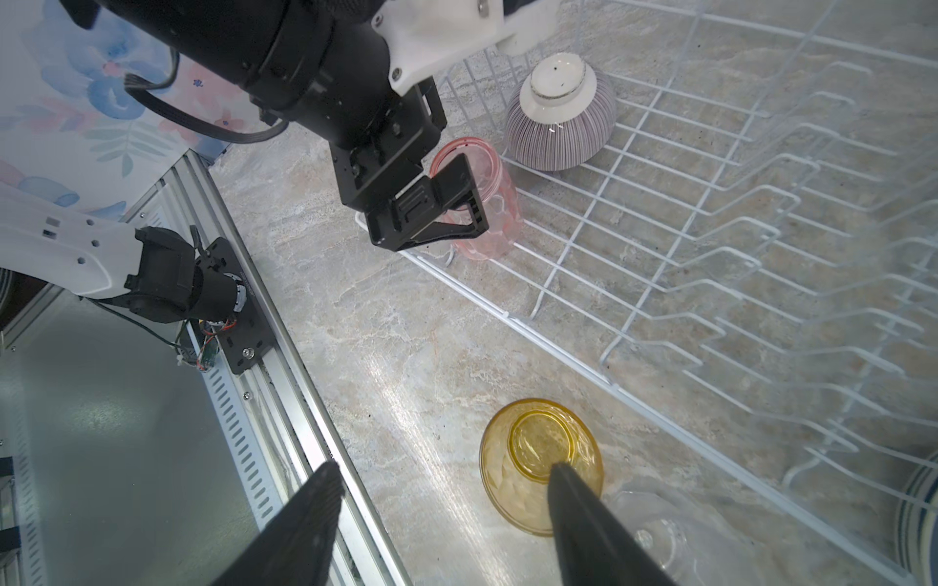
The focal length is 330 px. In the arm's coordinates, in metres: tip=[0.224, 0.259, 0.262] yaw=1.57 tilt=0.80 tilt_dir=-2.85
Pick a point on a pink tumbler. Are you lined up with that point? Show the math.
Pink tumbler: pixel (480, 151)
Going straight down, the gripper lands at: (512, 420)
Error right in the image ≈ -0.004 m
Error up in the image ≈ 0.205 m
Image right, in the arm's axes = (cos(yaw), sin(yaw)) = (cos(1.57), sin(1.57)) = (0.001, 1.000)
Image up, in the arm's axes = (-sin(yaw), cos(yaw)) = (-1.000, 0.001)
Move = error right × image right + error up × image up = -0.004 × (0.001, 1.000) + 0.205 × (-1.000, 0.001) = (-0.205, -0.004) m
New position = tip + move = (0.224, 0.259) + (-0.205, -0.004) = (0.019, 0.255) m
Distance to move = √((-0.205)² + (-0.004)²) = 0.205 m
Lined up (within 0.02 m)? 0.205 ≥ 0.02, so no
